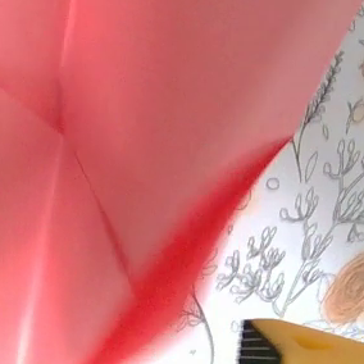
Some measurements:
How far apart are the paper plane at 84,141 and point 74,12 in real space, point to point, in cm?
3.2
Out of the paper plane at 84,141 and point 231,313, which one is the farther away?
point 231,313
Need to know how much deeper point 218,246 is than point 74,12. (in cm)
6.4
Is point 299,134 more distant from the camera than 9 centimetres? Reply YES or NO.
YES
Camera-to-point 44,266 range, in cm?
13.9
